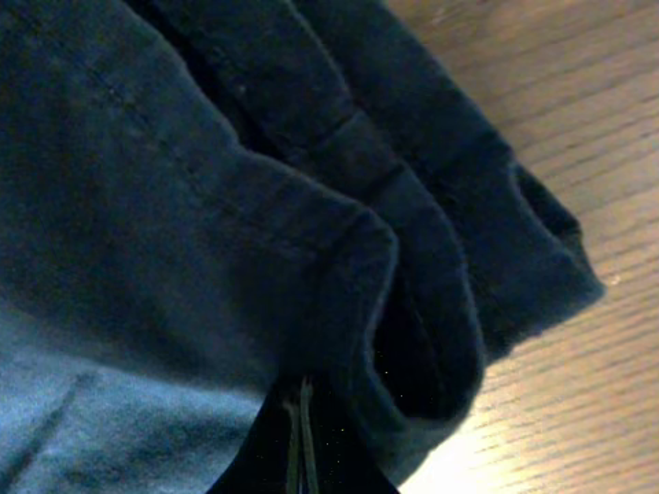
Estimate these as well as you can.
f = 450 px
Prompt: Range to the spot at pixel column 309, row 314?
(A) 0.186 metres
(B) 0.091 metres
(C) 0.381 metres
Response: B

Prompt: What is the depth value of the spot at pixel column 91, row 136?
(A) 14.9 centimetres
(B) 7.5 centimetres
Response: B

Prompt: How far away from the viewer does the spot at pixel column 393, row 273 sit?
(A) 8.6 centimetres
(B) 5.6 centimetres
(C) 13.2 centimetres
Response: A

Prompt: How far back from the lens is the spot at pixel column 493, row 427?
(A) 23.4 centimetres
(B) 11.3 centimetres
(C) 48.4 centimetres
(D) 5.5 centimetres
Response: B

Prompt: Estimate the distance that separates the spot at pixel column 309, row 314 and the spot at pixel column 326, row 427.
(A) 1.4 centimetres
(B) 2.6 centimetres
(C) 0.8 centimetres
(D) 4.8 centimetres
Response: B

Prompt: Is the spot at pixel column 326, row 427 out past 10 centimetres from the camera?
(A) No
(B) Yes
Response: A

